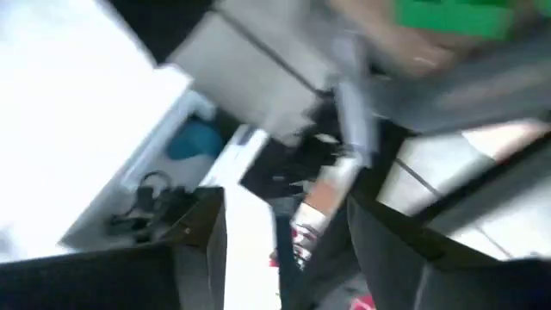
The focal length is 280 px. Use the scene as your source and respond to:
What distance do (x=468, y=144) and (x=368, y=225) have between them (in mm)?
287

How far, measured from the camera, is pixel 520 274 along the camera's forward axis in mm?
41

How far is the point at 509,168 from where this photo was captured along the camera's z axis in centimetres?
15.1

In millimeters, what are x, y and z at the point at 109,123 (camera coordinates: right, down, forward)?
(-1257, -234, 2043)

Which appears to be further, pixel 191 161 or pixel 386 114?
pixel 191 161

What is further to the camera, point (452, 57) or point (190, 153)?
point (190, 153)

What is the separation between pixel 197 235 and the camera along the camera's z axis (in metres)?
0.07

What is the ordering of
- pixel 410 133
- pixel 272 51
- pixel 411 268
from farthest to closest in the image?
pixel 272 51, pixel 410 133, pixel 411 268

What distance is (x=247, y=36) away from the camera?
145.8cm

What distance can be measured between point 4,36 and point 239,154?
1879 millimetres

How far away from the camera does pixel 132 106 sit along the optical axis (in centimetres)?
207.9

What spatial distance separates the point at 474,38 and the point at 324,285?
220 millimetres

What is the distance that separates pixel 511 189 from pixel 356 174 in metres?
0.14

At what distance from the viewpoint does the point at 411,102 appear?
0.24 m

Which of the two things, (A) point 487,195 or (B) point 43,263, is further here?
(A) point 487,195

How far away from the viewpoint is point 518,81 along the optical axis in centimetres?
20.9

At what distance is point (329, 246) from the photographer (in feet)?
0.78

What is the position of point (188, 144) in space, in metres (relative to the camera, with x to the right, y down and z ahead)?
(-0.997, -0.120, 3.011)

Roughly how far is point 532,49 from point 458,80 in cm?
5.2

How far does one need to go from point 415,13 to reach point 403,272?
0.21 metres

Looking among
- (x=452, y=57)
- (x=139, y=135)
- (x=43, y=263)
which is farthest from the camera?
(x=139, y=135)

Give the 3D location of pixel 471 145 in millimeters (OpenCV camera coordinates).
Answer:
(213, -11, 311)

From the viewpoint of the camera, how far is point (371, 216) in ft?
0.29
